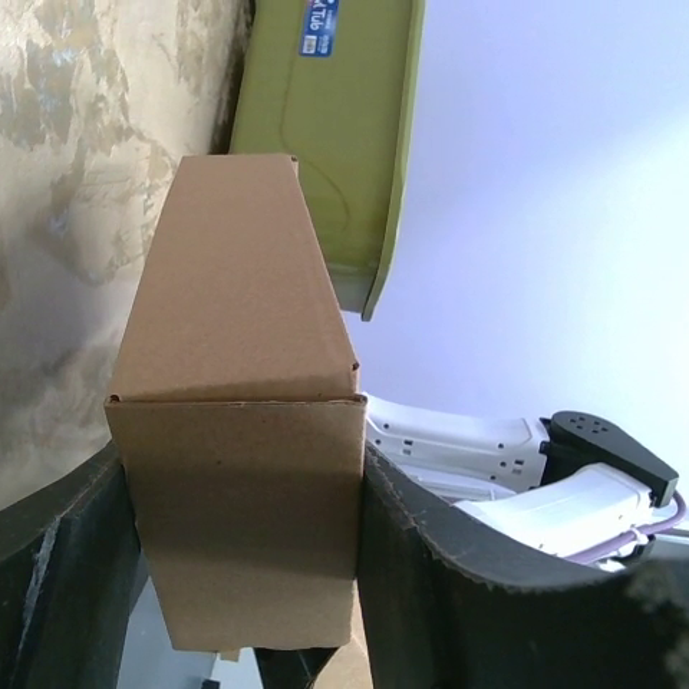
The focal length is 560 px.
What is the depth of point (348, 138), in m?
0.463
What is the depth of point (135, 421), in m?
0.111
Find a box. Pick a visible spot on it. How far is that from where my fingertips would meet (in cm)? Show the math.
Where the fingertips would meet: pixel (248, 441), depth ~ 14.8 cm
Box: pixel (236, 409), depth ~ 10.8 cm
Ahead = object depth - fingertip depth = 10.8 - 14.8 = -4.0 cm
Right of the fingertips ~ 0.0 cm
Down from the fingertips ~ -1.3 cm
Distance = sqrt(ahead**2 + right**2 + down**2) = sqrt((-4.0)**2 + 0.0**2 + (-1.3)**2) = 4.2 cm
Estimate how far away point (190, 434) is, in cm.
11.2
